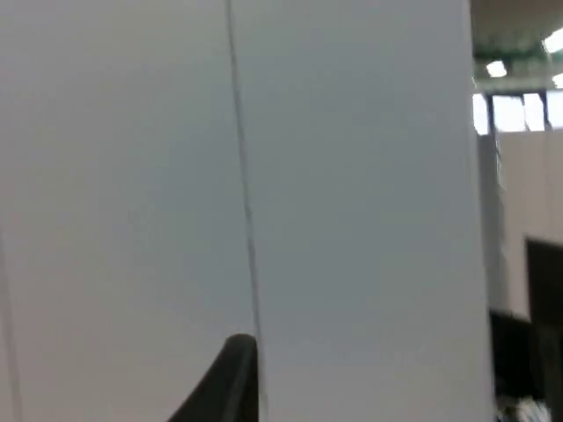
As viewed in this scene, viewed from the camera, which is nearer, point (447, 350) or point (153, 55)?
point (153, 55)

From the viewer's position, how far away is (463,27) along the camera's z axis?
0.882m

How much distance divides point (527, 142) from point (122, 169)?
2838mm

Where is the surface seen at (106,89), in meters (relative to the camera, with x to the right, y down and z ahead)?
(-0.265, -0.210, 0.824)

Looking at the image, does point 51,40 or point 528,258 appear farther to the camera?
point 528,258

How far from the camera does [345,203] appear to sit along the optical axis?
883 mm

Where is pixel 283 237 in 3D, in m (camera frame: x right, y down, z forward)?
(0.005, 0.019, 0.876)

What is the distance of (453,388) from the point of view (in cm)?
93.3

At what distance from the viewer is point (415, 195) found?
896mm

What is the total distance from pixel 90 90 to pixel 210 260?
319 mm

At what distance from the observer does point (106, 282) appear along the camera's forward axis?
85.1cm

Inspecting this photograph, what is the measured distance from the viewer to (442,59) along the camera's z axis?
0.881 metres

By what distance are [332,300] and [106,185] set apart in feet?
1.333

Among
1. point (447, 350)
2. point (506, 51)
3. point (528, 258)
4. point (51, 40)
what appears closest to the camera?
point (51, 40)

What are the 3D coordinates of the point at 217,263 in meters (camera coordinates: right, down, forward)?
(-0.102, 0.060, 0.869)

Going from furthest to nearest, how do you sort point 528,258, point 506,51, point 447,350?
point 506,51
point 528,258
point 447,350

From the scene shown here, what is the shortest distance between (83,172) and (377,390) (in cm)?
60.0

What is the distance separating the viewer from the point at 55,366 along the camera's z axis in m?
0.854

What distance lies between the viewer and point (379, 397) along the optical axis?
91.9 cm

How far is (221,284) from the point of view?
0.872 meters

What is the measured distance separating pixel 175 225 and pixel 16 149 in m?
0.261

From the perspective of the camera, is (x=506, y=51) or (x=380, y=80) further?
(x=506, y=51)

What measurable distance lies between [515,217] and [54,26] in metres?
2.946
